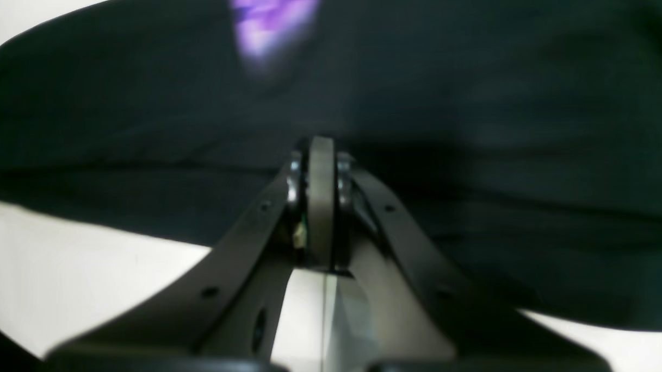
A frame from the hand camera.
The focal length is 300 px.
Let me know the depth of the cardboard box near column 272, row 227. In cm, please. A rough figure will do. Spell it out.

not in the image

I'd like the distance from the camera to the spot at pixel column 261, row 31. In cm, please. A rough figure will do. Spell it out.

eighteen centimetres

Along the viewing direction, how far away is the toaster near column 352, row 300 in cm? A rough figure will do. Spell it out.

toaster not visible

